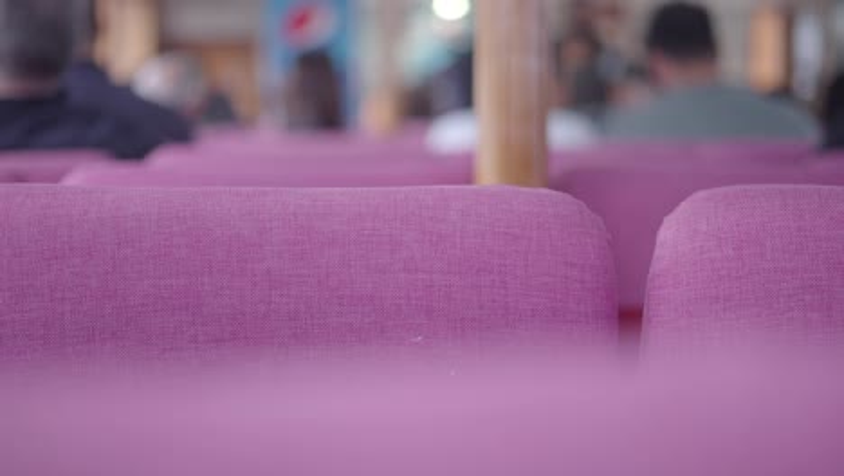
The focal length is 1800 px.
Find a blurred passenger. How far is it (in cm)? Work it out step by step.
Position in the image: (467, 132)
Edge pixels: (428, 134), (596, 130)
Size in the image = √((596 − 428)² + (134 − 130)²) = 168 px
Real size ≈ 39.7 cm
Depth = focal length × real size ÷ size in the image = 1800 × 39.7 ÷ 168 = 425.4 cm
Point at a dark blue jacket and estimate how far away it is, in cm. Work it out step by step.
Position in the image: (123, 103)
Edge pixels: (65, 74), (192, 137)
Size in the image = √((192 − 65)² + (137 − 74)²) = 142 px
Real size ≈ 30.3 cm
Depth = focal length × real size ÷ size in the image = 1800 × 30.3 ÷ 142 = 384.1 cm
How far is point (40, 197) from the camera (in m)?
2.06
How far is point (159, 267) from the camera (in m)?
2.04
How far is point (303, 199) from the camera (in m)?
2.07
